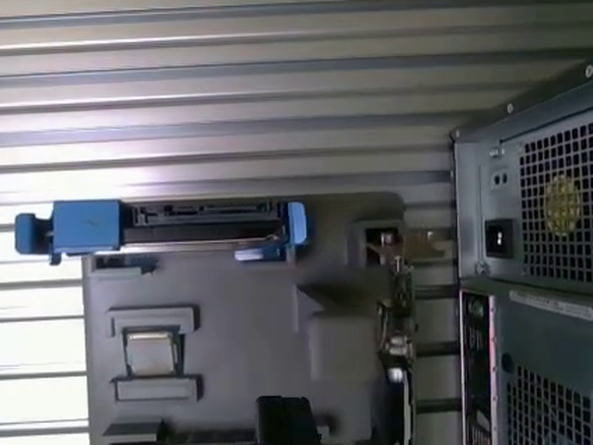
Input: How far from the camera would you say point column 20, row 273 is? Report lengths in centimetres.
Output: 36 centimetres
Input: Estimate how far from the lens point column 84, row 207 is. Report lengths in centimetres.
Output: 21 centimetres
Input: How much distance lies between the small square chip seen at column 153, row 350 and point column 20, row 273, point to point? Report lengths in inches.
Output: 4 inches
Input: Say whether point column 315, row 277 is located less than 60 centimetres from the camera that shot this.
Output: yes
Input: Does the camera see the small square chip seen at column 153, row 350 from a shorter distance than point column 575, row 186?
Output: no
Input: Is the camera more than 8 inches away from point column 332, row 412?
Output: yes
